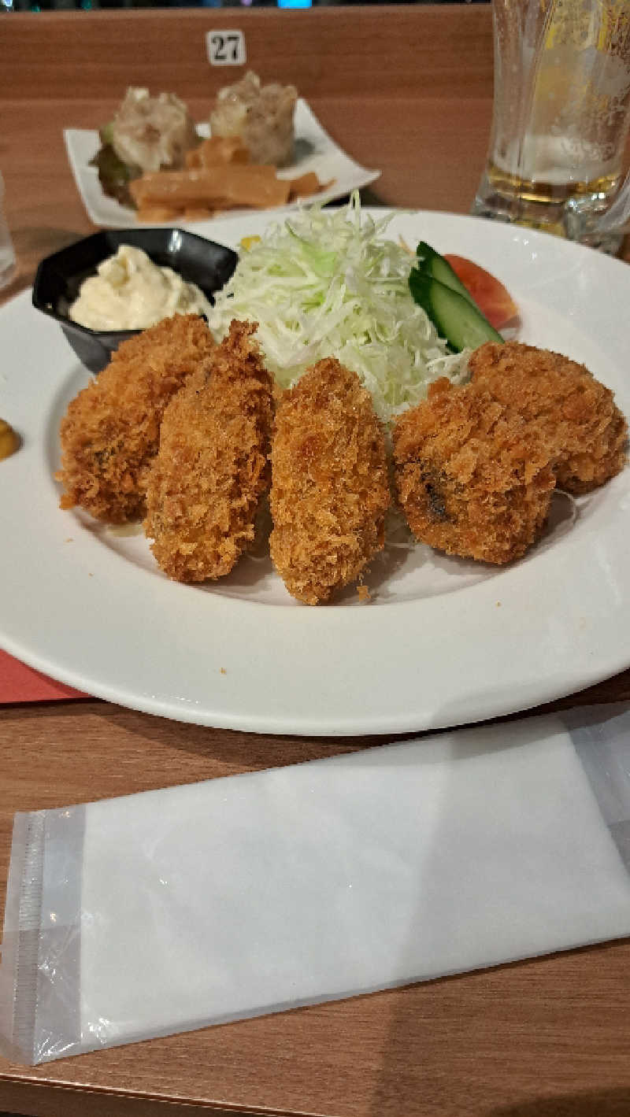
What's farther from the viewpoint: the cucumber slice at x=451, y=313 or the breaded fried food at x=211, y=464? I'd go with the cucumber slice.
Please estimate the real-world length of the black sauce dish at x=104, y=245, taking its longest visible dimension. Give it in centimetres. About 8.1 centimetres, I think.
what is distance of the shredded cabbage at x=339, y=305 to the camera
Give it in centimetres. Its depth is about 35.7 centimetres.
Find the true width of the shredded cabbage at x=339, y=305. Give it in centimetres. 9.3 centimetres wide.
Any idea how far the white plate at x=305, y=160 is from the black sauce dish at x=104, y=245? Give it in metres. It comes to 0.213 metres.
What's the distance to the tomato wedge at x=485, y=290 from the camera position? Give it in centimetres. Estimated at 40.2 centimetres.
